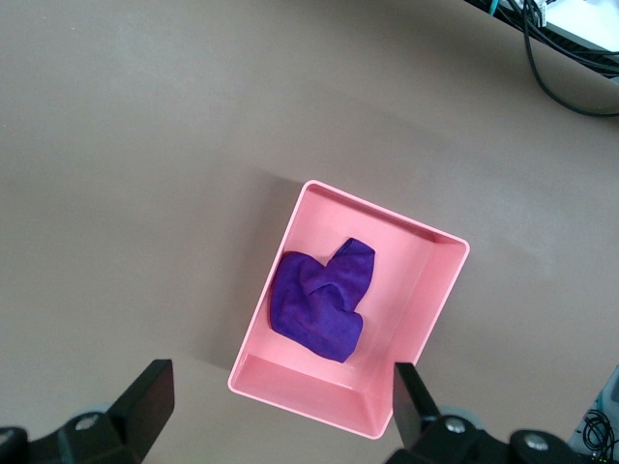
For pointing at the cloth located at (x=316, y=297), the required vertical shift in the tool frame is down.
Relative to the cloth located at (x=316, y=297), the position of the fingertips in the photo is lower.
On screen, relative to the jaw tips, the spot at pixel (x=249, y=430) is lower.
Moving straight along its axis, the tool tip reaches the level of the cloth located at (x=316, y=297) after 40.7 cm.
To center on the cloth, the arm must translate right.
